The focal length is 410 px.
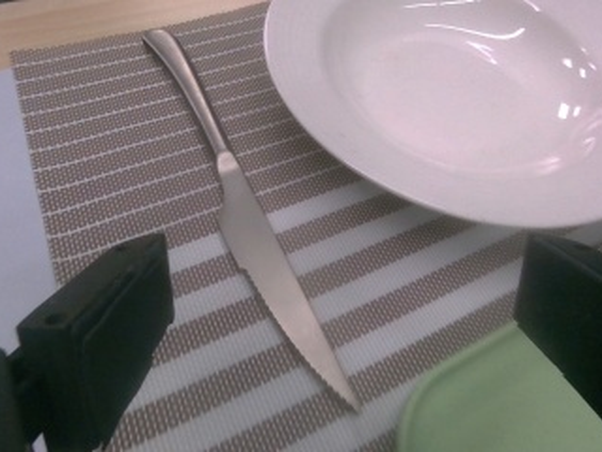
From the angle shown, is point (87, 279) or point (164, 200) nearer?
point (87, 279)

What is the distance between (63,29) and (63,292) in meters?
0.239

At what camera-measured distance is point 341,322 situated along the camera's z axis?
0.166m

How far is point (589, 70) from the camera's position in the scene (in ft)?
0.734

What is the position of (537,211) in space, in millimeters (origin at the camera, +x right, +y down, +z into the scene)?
(95, -6, 163)

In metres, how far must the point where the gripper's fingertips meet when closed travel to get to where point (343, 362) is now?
0.064

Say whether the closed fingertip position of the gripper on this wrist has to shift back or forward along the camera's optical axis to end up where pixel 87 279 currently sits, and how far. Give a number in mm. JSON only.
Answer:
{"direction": "back", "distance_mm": 40}

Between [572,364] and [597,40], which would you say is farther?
[597,40]

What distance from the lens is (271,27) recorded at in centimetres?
20.5

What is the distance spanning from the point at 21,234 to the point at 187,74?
116mm

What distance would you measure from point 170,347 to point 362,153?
0.109 meters

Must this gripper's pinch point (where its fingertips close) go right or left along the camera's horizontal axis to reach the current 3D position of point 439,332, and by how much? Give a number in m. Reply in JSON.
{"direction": "right", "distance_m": 0.047}

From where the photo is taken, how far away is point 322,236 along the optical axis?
7.28 inches

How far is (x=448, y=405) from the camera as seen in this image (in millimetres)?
151

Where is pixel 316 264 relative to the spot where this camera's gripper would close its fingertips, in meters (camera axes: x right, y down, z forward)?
(-0.003, 0.009, 0.064)

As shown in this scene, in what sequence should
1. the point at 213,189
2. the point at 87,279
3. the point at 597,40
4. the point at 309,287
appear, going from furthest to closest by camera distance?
the point at 597,40 > the point at 213,189 > the point at 309,287 > the point at 87,279

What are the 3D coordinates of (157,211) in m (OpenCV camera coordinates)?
(-0.065, -0.006, 0.185)

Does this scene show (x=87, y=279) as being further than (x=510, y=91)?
No

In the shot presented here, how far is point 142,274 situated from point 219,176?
0.120 meters

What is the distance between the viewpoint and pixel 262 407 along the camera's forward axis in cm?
14.8

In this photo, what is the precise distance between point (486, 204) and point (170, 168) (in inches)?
5.66

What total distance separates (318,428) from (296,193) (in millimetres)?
102

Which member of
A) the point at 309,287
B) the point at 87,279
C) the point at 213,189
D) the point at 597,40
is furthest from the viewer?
the point at 597,40

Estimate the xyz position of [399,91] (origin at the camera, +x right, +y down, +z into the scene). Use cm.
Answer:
(5.6, -7.6, 22.9)

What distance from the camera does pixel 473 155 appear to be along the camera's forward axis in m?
0.207

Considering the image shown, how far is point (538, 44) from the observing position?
24.3 cm

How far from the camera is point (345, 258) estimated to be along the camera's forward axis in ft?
0.591
